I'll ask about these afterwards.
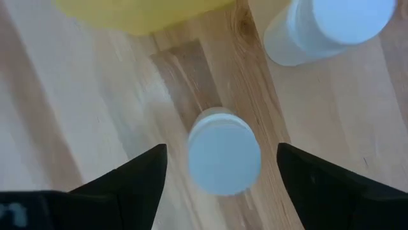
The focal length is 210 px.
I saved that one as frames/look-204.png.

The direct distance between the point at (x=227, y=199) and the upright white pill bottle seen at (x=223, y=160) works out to 0.092 meters.
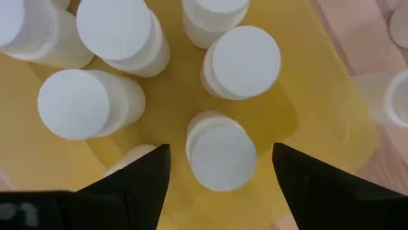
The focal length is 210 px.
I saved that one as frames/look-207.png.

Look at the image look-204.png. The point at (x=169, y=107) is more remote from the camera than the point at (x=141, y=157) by 0.078 meters.
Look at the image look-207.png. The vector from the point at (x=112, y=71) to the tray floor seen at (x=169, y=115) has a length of 0.058 meters.
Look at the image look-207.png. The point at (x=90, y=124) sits 0.103 meters from the camera.
